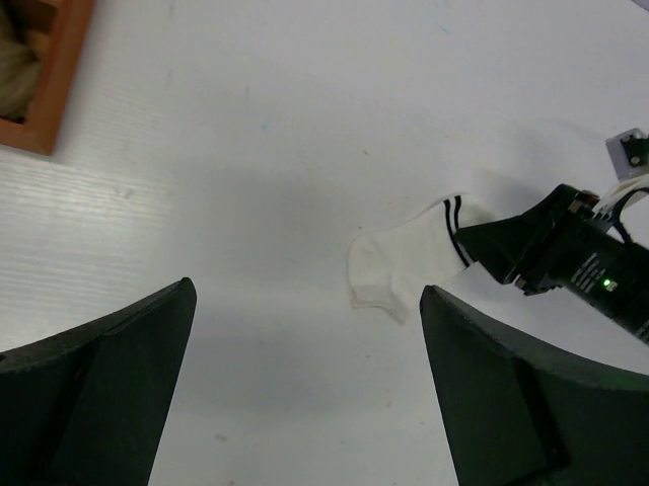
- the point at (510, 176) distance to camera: 473 mm.
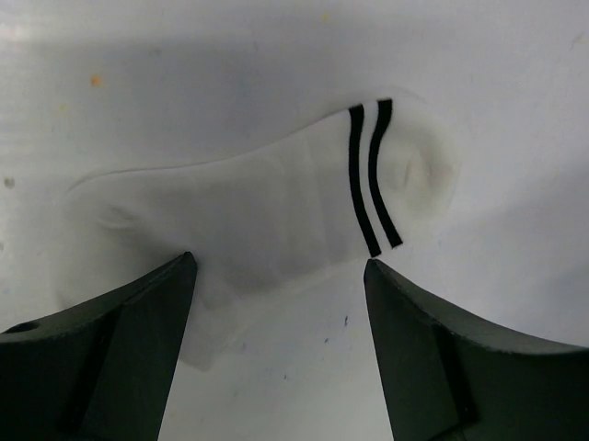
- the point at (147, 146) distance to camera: 132 mm.
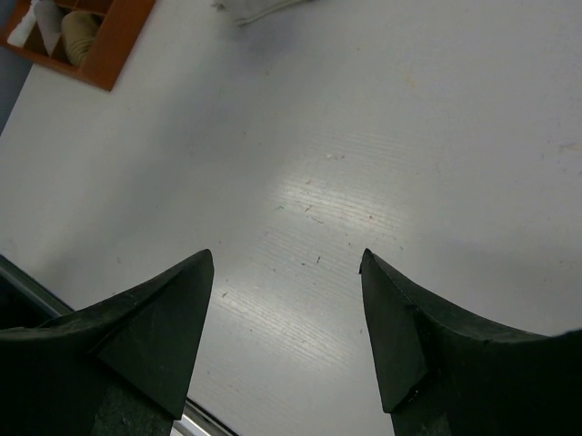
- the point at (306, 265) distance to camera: 343 mm.
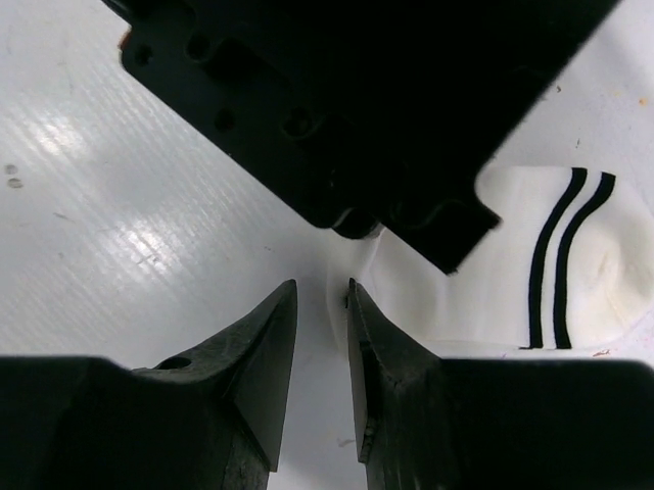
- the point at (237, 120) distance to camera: 66 mm.
